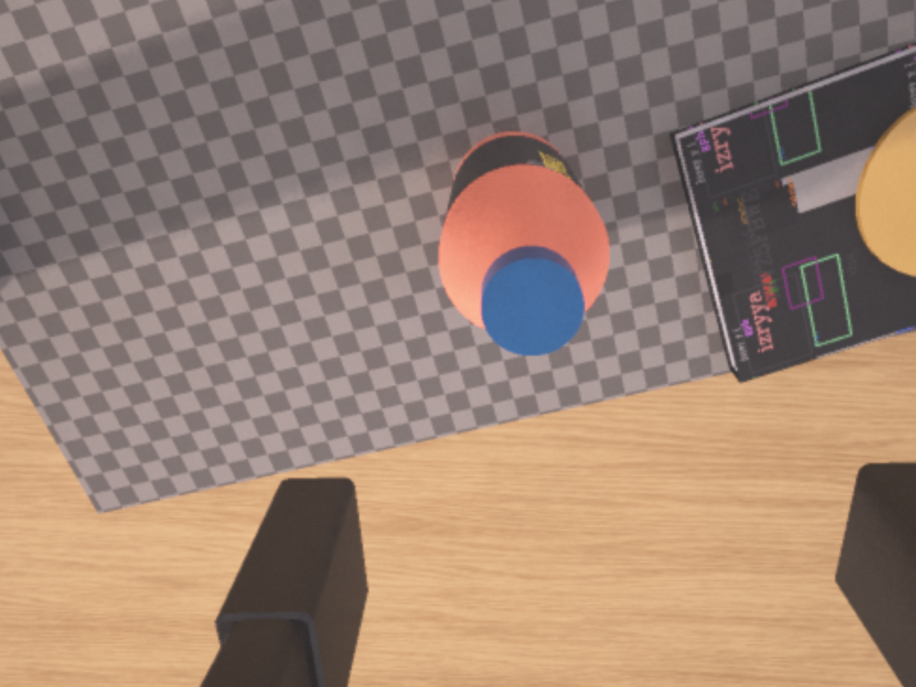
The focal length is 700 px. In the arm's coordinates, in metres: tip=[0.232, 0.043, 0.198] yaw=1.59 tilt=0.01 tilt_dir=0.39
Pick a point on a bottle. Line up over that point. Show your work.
Bottle: pixel (521, 226)
Where the gripper would land: (541, 269)
Error right in the picture ≈ -0.004 m
Error up in the picture ≈ 0.005 m
Picture right, in the arm's axes = (cos(yaw), sin(yaw)) = (cos(1.59), sin(1.59)) = (-0.019, 1.000)
Picture up, in the arm's axes = (-sin(yaw), cos(yaw)) = (-1.000, -0.019)
Move = error right · picture right + error up · picture up = -0.004 · (-0.019, 1.000) + 0.005 · (-1.000, -0.019) = (-0.005, -0.004) m
Goal = tip + move = (0.232, 0.043) + (-0.005, -0.004) = (0.227, 0.039) m
Length of the move = √((-0.005)² + (-0.004)²) = 0.006 m
Lined up to begin with (within 0.02 m)? 0.006 < 0.02, so yes
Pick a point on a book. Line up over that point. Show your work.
Book: pixel (804, 206)
Where the gripper would land: (541, 269)
Error right in the picture ≈ 0.135 m
Error up in the picture ≈ -0.018 m (measured parallel to the ground, though from here the point appears above the landing spot)
Picture right, in the arm's axes = (cos(yaw), sin(yaw)) = (cos(1.59), sin(1.59)) = (-0.019, 1.000)
Picture up, in the arm's axes = (-sin(yaw), cos(yaw)) = (-1.000, -0.019)
Move = error right · picture right + error up · picture up = 0.135 · (-0.019, 1.000) + (-0.018) · (-1.000, -0.019) = (0.015, 0.135) m
Goal = tip + move = (0.232, 0.043) + (0.015, 0.135) = (0.247, 0.178) m
Length of the move = √(0.015² + 0.135²) = 0.136 m
Lined up to begin with (within 0.02 m)? 0.136 ≥ 0.02, so no
